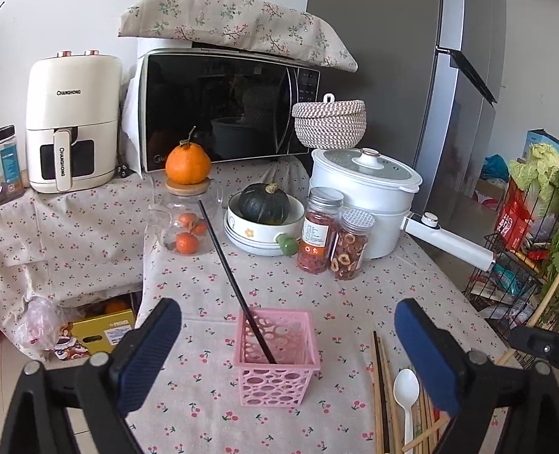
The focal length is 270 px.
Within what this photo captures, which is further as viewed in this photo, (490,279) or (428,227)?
(490,279)

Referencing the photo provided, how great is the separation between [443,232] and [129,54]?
0.906m

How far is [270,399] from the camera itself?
24.8cm

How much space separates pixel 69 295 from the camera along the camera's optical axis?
445mm

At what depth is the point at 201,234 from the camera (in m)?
0.532

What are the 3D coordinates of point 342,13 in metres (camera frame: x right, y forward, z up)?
(0.204, 0.683, 0.716)

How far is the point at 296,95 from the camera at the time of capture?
0.602 m

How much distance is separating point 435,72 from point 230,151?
0.572 meters

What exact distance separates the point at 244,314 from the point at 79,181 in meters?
0.463

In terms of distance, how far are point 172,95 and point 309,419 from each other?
56.6cm

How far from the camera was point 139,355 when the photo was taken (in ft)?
0.233

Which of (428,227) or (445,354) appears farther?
(428,227)

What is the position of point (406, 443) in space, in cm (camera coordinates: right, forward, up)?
(14.1, 20.7, -24.4)

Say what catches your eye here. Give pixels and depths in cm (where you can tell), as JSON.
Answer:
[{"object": "white wall", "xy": [78, 2]}, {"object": "black chopstick", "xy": [235, 284]}, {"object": "cream air fryer", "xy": [74, 125], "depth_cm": 39.1}, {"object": "pink basket", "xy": [281, 359]}, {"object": "floral cloth", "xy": [233, 24], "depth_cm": 42.5}, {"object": "black microwave", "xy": [228, 117], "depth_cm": 55.9}]

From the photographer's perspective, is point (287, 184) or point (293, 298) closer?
point (293, 298)

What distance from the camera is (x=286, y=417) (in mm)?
249

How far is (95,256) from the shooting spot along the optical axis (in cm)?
50.4

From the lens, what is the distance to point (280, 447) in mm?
215
